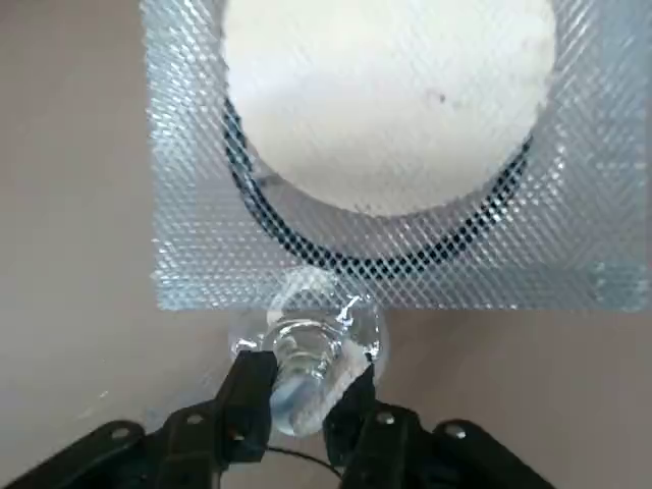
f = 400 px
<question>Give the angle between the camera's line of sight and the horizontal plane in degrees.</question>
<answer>83°</answer>
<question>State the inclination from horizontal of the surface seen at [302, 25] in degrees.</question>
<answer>1°</answer>
